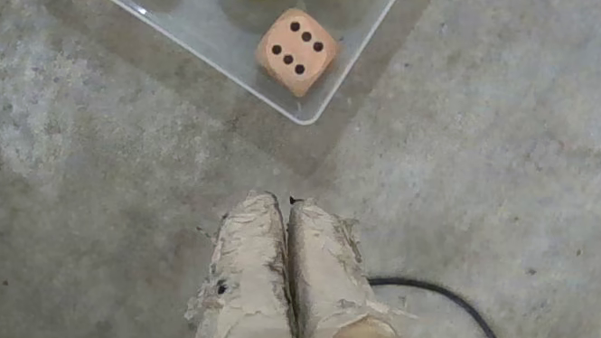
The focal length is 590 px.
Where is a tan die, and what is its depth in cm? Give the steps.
Pixel: (297, 52)
Opposite edges: (273, 77), (319, 24)
Span in the image = sqrt((319 - 273)^2 + (77 - 24)^2) = 70 px
True span: about 5.0 cm
Distance = focal length * true span / span in the image = 590 * 5.0 / 70 = 42.1 cm
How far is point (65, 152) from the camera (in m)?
0.504
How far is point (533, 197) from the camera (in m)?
0.484
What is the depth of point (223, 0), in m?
0.470
